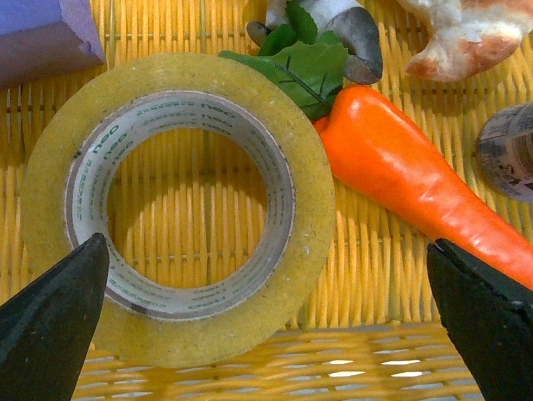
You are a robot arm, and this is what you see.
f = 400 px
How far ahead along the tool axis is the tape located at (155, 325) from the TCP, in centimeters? 1.0cm
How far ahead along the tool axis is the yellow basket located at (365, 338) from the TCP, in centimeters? 3.7cm
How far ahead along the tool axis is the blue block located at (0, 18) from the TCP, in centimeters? 6.5cm
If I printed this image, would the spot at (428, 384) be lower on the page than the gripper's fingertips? yes
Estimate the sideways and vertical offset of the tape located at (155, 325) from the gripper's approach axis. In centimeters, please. left 3.3cm, down 4.2cm
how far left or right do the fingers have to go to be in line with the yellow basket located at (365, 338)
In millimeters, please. right 53mm
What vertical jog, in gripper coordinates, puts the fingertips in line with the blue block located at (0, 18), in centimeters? up 4.6cm
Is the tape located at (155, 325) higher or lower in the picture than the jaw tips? lower
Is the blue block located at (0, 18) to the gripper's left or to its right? left
